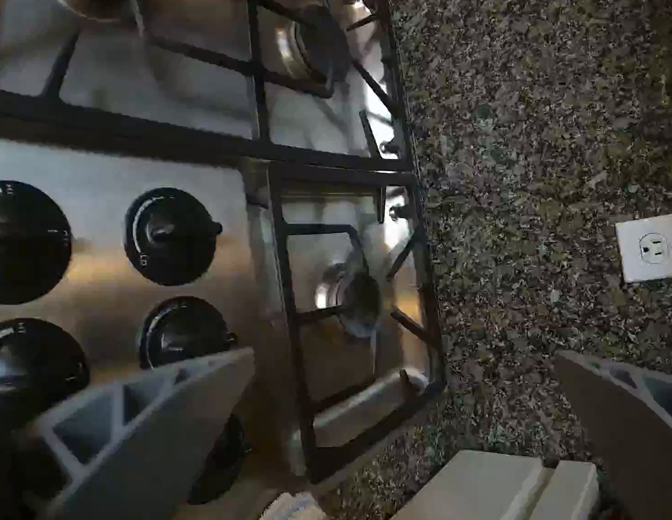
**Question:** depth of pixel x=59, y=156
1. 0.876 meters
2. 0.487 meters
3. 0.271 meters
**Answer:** 3

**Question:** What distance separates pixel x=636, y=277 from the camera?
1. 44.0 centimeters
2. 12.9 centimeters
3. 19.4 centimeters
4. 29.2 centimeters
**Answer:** 1

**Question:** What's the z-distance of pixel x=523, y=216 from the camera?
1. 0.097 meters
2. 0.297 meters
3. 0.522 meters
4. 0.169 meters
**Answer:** 3

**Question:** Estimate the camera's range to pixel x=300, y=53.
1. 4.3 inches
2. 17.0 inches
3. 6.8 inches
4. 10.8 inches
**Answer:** 2

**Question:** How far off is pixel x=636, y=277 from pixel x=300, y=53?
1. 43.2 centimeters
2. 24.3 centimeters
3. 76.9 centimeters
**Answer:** 1

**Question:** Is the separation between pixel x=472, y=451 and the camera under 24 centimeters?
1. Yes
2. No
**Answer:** 2

